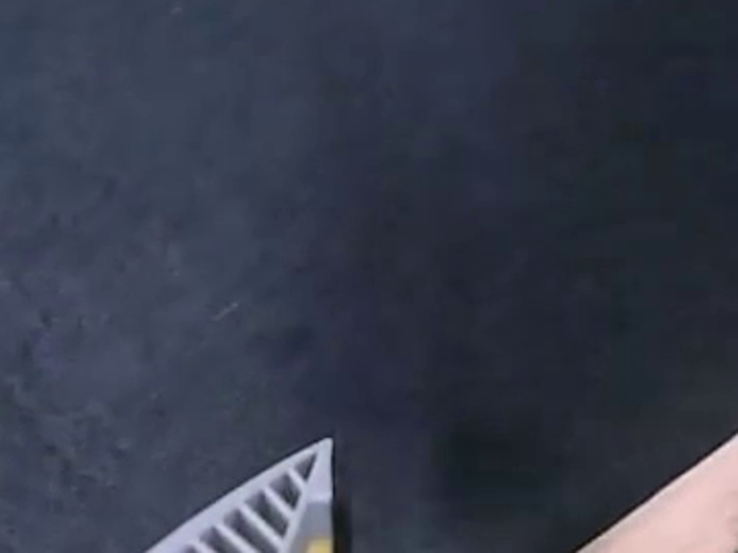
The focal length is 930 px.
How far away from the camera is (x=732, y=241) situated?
0.391ft

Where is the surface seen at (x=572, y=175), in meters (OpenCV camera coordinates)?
(0.027, -0.013, 0.123)

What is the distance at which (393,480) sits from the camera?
12.9 centimetres

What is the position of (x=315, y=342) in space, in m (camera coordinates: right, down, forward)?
(-0.007, 0.009, 0.131)

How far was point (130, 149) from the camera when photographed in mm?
136

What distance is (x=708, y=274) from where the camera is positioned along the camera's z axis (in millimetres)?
120

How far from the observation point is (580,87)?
0.402 ft

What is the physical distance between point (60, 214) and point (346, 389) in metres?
0.049

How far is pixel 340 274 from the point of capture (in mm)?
130

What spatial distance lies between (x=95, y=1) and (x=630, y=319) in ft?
0.285

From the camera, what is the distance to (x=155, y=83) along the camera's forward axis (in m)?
0.135

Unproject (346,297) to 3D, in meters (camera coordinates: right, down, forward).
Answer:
(-0.003, 0.003, 0.130)

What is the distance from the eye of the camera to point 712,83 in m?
0.119

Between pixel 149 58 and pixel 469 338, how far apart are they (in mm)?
60

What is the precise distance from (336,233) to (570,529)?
5.2cm

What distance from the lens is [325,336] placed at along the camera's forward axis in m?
0.130

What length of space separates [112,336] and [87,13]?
1.82 inches

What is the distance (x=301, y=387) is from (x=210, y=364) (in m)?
0.014
